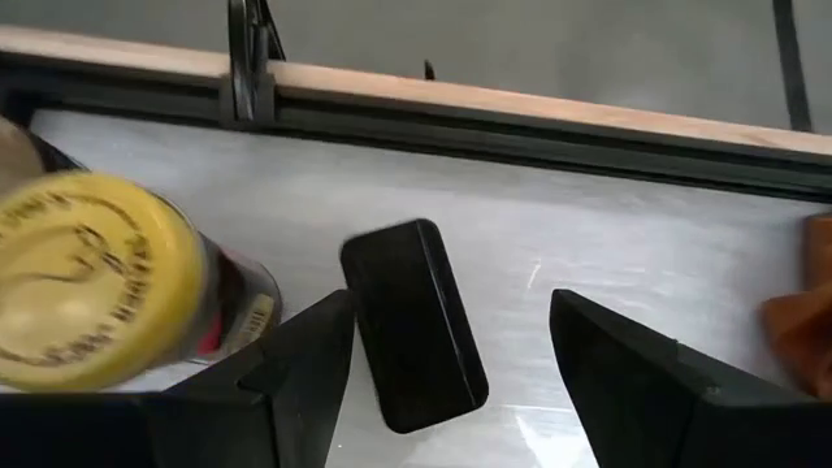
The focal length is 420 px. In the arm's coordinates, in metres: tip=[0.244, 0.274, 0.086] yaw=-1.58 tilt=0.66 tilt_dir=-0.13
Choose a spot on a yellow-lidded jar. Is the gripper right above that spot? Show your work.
Yellow-lidded jar: pixel (98, 282)
Going straight down, the gripper lands at: (423, 337)
Error right in the image ~ -0.081 m
Error up in the image ~ 0.003 m
Image right, in the arm's axes = (cos(yaw), sin(yaw)) = (cos(-1.58), sin(-1.58)) = (-0.009, -1.000)
Image up, in the arm's axes = (-sin(yaw), cos(yaw)) = (1.000, -0.009)
Move = error right * image right + error up * image up = -0.081 * (-0.009, -1.000) + 0.003 * (1.000, -0.009) = (0.004, 0.081) m
Target = tip + move = (0.244, 0.274) + (0.004, 0.081) = (0.248, 0.355) m
Distance to move = sqrt(0.004**2 + 0.081**2) = 0.081 m
Lined up (within 0.02 m)? 0.081 >= 0.02, so no
